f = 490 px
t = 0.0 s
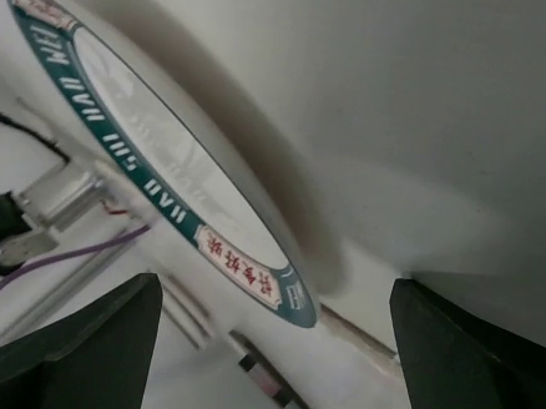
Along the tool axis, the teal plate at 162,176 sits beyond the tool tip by 12 cm.
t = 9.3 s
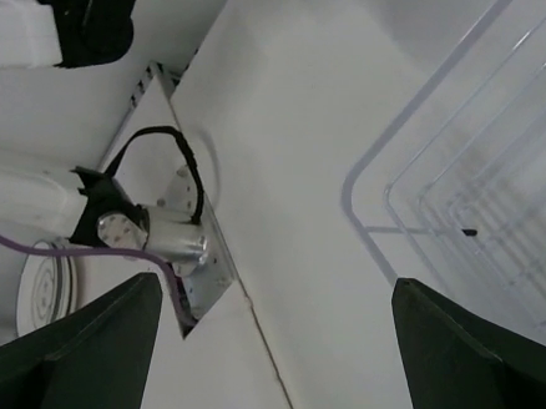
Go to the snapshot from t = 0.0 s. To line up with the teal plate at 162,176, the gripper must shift left.
